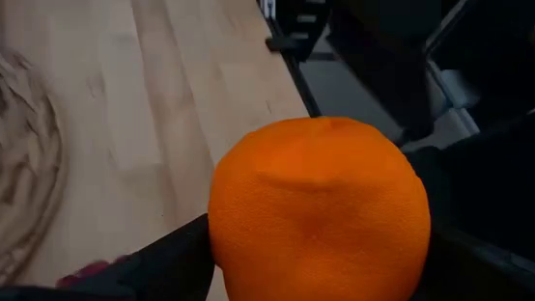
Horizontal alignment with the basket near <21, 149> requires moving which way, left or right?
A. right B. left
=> B. left
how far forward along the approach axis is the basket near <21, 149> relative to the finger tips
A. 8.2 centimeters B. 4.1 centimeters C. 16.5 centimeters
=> C. 16.5 centimeters
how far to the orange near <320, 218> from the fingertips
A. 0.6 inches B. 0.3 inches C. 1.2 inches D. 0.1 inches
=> C. 1.2 inches
